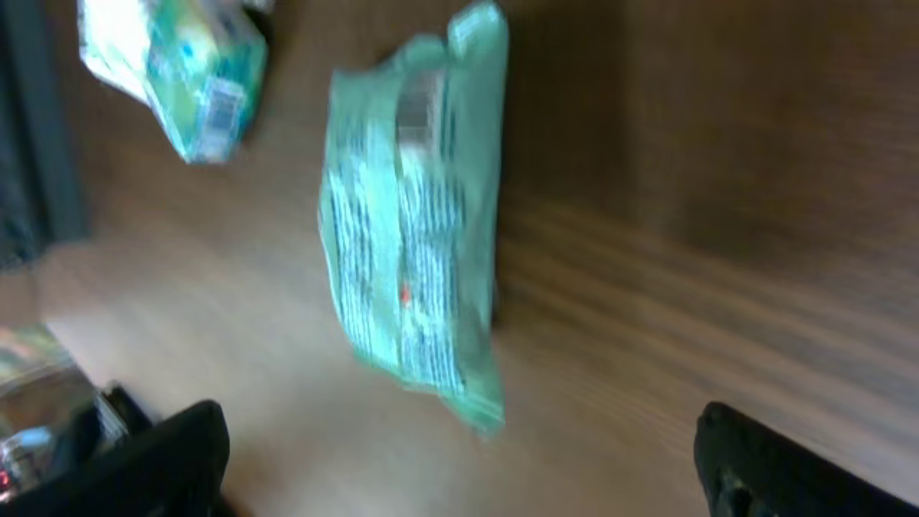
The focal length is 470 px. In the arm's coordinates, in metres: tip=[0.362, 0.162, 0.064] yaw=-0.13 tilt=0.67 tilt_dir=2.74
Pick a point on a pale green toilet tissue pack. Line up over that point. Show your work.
Pale green toilet tissue pack: pixel (412, 135)
Spot straight below the gripper: (591, 319)
Error right in the image ≈ -0.043 m
Error up in the image ≈ 0.057 m
Image right, in the arm's axes = (cos(yaw), sin(yaw)) = (cos(-0.13), sin(-0.13)) = (0.992, -0.130)
Image up, in the arm's axes = (-sin(yaw), cos(yaw)) = (0.130, 0.992)
Move = error right · image right + error up · image up = -0.043 · (0.992, -0.130) + 0.057 · (0.130, 0.992) = (-0.035, 0.062) m
Goal = tip + move = (0.362, 0.162) + (-0.035, 0.062) = (0.327, 0.224) m
Length of the move = √((-0.035)² + 0.062²) = 0.071 m
Already lined up (within 0.02 m)? 0.071 ≥ 0.02, so no
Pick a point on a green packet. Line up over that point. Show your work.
Green packet: pixel (208, 49)
Spot straight below the gripper: (591, 319)
Error right in the image ≈ -0.166 m
Error up in the image ≈ 0.092 m
Image right, in the arm's axes = (cos(yaw), sin(yaw)) = (cos(-0.13), sin(-0.13)) = (0.992, -0.130)
Image up, in the arm's axes = (-sin(yaw), cos(yaw)) = (0.130, 0.992)
Move = error right · image right + error up · image up = -0.166 · (0.992, -0.130) + 0.092 · (0.130, 0.992) = (-0.153, 0.113) m
Goal = tip + move = (0.362, 0.162) + (-0.153, 0.113) = (0.209, 0.275) m
Length of the move = √((-0.153)² + 0.113²) = 0.190 m
Already lined up (within 0.02 m)? 0.190 ≥ 0.02, so no
